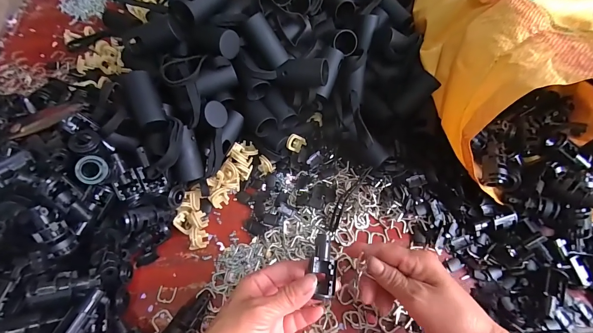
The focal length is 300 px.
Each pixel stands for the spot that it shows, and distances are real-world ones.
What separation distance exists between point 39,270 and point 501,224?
0.471 m

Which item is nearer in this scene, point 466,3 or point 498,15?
point 498,15

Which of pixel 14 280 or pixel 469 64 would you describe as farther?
pixel 469 64

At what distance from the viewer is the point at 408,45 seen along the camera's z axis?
39.4 cm

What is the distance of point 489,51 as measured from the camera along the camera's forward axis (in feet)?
1.012

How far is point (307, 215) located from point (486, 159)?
0.733 feet

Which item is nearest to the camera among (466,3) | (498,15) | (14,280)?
(14,280)

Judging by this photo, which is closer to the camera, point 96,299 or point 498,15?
point 96,299

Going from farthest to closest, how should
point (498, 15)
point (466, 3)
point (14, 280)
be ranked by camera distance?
point (466, 3), point (498, 15), point (14, 280)

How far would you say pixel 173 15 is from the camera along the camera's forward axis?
0.337 metres

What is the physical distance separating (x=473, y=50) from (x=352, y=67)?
5.19 inches

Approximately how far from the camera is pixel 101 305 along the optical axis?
283 millimetres

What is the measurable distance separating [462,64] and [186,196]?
35.3cm

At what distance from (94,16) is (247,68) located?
375mm

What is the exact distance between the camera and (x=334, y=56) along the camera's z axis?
37.4cm

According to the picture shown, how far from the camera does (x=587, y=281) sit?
12.65 inches

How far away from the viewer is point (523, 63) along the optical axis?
27.5 centimetres

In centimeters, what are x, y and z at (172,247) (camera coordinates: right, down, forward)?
(-14.5, 9.4, 35.2)

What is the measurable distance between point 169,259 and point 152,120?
15.9 centimetres

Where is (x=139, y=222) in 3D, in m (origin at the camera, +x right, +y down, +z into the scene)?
(-0.161, 0.057, 0.309)

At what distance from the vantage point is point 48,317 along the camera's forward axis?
282mm

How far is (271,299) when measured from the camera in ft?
0.768

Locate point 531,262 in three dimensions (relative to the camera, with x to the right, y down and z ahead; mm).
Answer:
(273, 112, 350)
